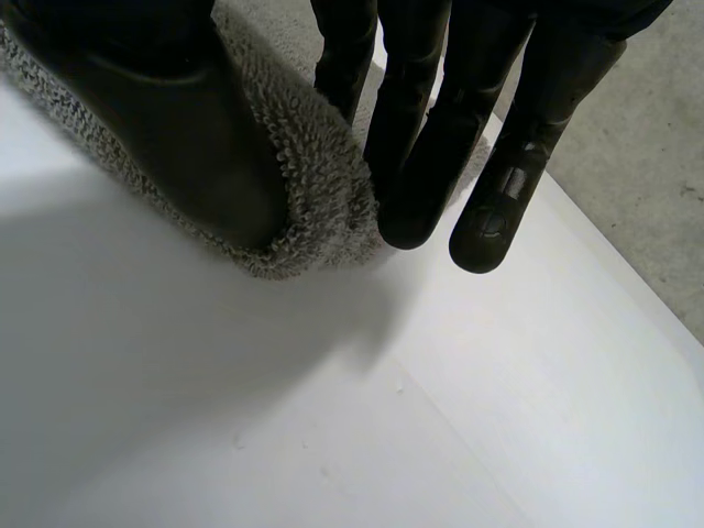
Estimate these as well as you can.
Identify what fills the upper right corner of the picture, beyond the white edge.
It is a grey, concrete-looking floor.
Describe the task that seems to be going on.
The robot hand seems to be handling a cloth on a white surface, perhaps to wipe or fold it.
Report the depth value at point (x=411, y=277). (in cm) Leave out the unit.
19.2
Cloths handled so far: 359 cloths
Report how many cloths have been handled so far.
So far, 359 cloths have been handled.
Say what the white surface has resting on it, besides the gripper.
A grey towel is resting on the white surface.
